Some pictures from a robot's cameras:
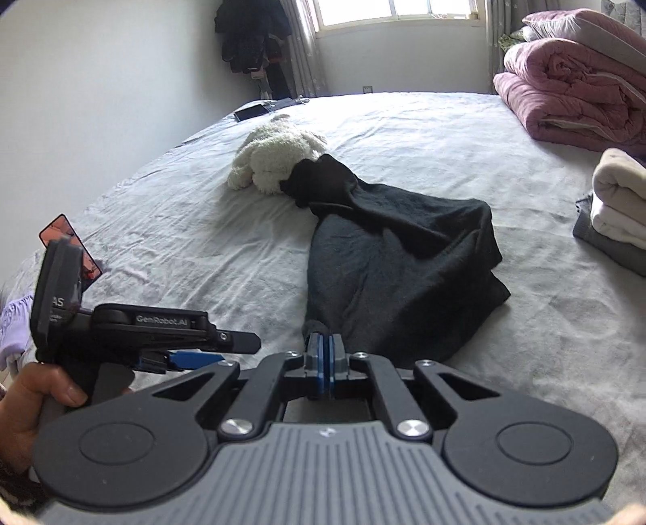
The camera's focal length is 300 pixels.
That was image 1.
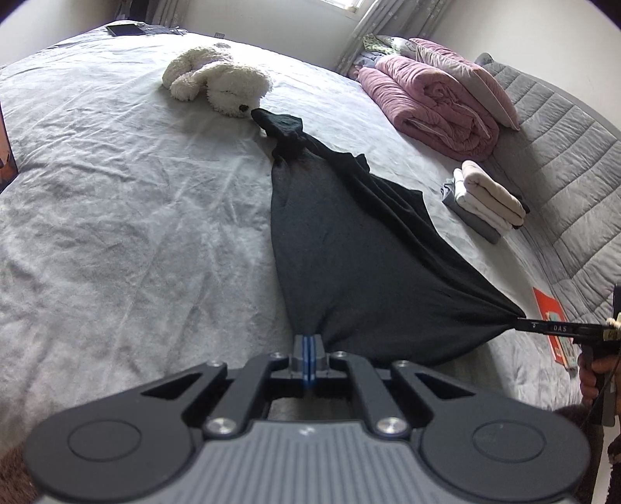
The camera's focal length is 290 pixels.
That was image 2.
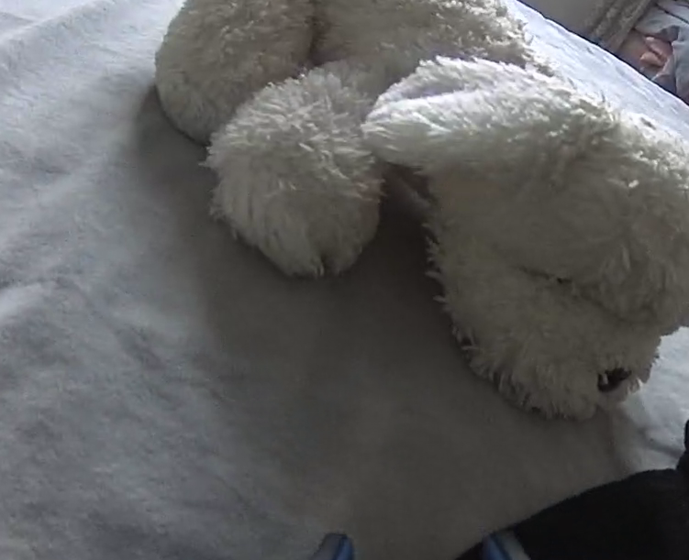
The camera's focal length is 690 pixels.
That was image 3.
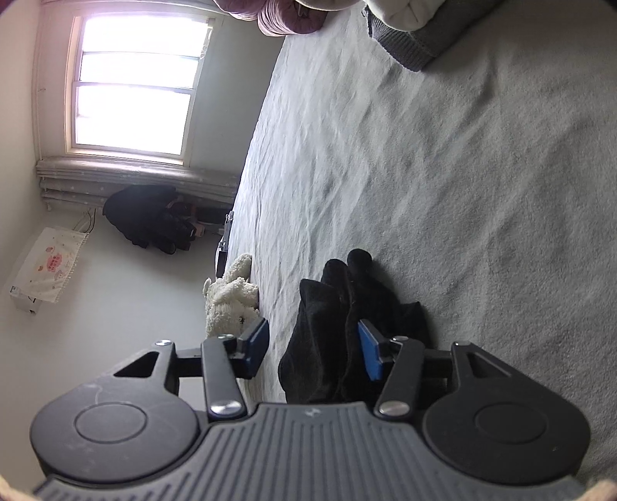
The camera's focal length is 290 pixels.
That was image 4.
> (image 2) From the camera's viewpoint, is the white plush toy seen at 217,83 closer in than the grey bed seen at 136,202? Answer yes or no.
No
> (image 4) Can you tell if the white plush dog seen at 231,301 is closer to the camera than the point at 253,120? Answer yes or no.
Yes
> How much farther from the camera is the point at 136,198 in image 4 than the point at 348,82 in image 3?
193.2 cm
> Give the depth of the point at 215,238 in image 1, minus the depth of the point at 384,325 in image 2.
19.9 cm
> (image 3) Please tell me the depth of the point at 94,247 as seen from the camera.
About 20.5 cm
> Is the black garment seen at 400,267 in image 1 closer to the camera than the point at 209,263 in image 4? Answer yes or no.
Yes
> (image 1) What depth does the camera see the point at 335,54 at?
About 209.5 cm
